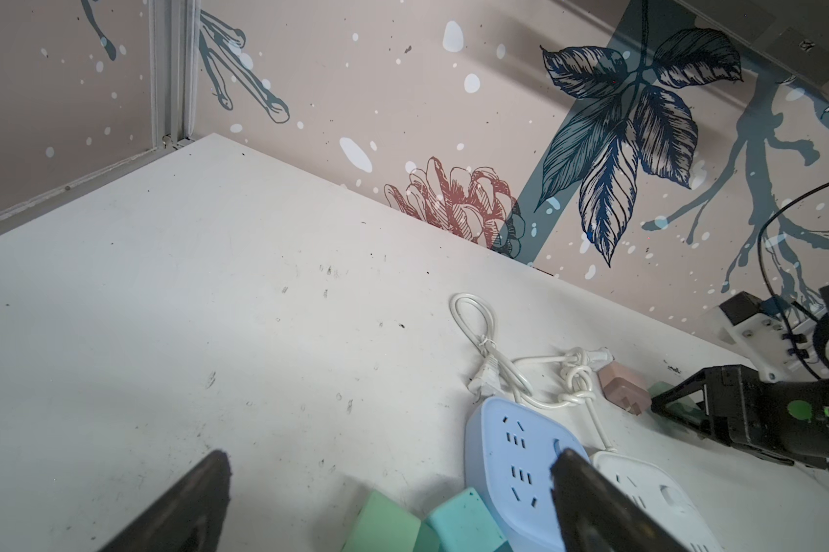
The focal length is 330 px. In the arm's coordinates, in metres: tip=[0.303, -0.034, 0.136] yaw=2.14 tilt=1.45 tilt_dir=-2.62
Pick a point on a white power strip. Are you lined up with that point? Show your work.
White power strip: at (641, 480)
Where the gripper would land, going straight down: below the image
Error right in the image ~ 0.257 m
Error up in the image ~ 0.081 m
Image right, in the arm's axes = (cos(yaw), sin(yaw)) = (cos(2.14), sin(2.14)) = (-0.539, 0.842)
Image up, in the arm's axes = (-sin(yaw), cos(yaw)) = (-0.842, -0.539)
Move = error right * image right + error up * image up = 0.257 * (-0.539, 0.842) + 0.081 * (-0.842, -0.539) = (-0.207, 0.173) m
Goal = tip + move = (0.303, -0.034) + (-0.207, 0.173) = (0.096, 0.139) m
Distance to move = sqrt((-0.207)**2 + 0.173**2) = 0.270 m
Lined up (within 0.02 m)? 0.270 >= 0.02, so no
